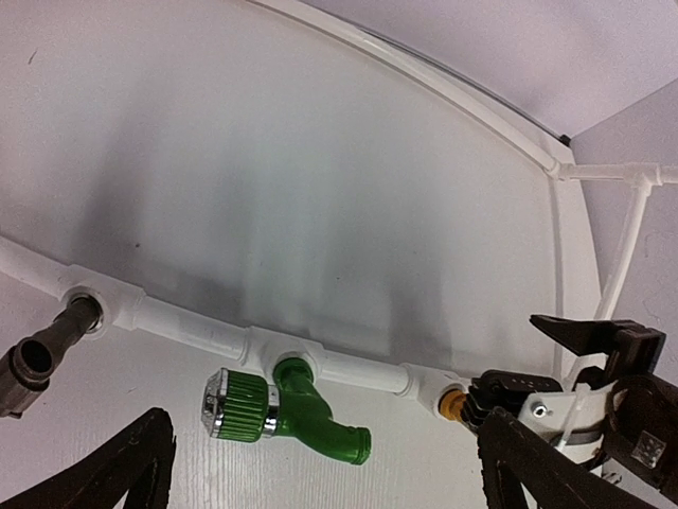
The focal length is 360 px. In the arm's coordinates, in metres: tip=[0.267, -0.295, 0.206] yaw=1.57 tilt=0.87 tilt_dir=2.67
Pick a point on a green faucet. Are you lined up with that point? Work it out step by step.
Green faucet: at (246, 408)
Spot straight below the gripper: (252, 399)
Offset right in the picture ≈ -0.004 m
Offset up in the picture ≈ -0.005 m
Picture right, in the arm's axes = (cos(yaw), sin(yaw)) = (cos(1.57), sin(1.57)) = (0.001, 1.000)
Picture up, in the arm's axes = (-sin(yaw), cos(yaw)) = (-1.000, 0.001)
Move = offset right × picture right + offset up × picture up = -0.004 × (0.001, 1.000) + (-0.005) × (-1.000, 0.001) = (0.005, -0.004) m
Goal = tip + move = (0.267, -0.295) + (0.005, -0.004) = (0.272, -0.299) m
Distance to move = √(0.005² + (-0.004)²) = 0.006 m
Lined up (within 0.02 m)? 0.006 < 0.02, so yes
